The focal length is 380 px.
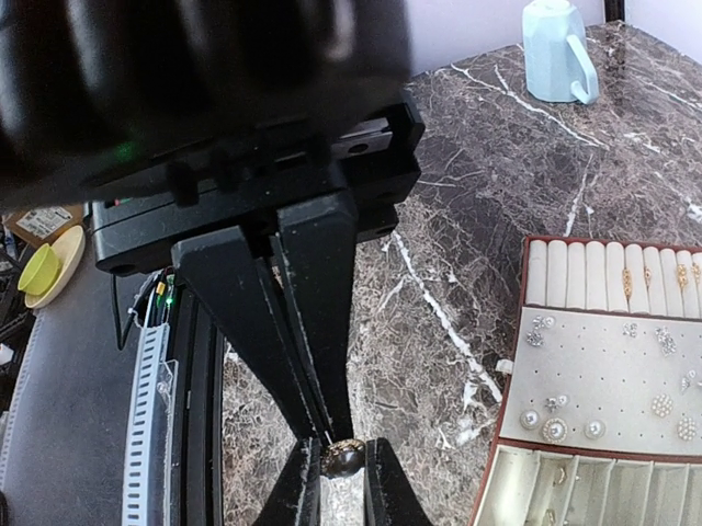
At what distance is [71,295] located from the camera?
0.539 m

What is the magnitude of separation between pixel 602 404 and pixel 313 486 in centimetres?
19.2

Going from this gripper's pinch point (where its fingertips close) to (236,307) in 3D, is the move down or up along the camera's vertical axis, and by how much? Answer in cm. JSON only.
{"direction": "up", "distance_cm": 4.1}

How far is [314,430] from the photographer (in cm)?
9.5

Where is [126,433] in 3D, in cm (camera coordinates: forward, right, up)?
(31.9, -22.1, -17.5)

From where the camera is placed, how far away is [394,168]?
11.2cm

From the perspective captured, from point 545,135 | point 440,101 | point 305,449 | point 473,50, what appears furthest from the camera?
point 473,50

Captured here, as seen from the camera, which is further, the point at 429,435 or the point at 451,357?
the point at 451,357

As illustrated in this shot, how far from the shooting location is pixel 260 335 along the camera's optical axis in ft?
0.296

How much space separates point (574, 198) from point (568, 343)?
152mm

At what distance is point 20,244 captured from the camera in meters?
2.449

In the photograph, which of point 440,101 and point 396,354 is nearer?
point 396,354

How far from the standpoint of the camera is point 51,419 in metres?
0.381

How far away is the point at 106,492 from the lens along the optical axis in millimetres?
283

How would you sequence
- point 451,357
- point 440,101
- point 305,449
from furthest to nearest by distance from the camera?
point 440,101 → point 451,357 → point 305,449

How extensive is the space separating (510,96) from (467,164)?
0.140m

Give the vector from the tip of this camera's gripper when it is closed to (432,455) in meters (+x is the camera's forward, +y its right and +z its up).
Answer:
(0.126, 0.060, -0.073)

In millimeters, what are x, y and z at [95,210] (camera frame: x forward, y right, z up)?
(85, -65, 14)

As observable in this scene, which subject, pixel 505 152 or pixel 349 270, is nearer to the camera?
pixel 349 270

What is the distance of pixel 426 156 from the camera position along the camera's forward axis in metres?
0.394

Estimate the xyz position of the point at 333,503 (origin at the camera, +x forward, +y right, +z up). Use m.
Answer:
(0.220, -0.005, -0.163)

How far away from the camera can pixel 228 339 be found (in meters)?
0.090

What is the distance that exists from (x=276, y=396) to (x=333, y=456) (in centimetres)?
2.2

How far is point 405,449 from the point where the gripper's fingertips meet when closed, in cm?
15.9

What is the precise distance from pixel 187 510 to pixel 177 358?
0.157 meters

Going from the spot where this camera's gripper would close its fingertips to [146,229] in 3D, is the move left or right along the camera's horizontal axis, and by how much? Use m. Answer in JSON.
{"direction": "left", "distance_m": 0.049}

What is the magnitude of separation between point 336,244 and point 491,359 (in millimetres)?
199
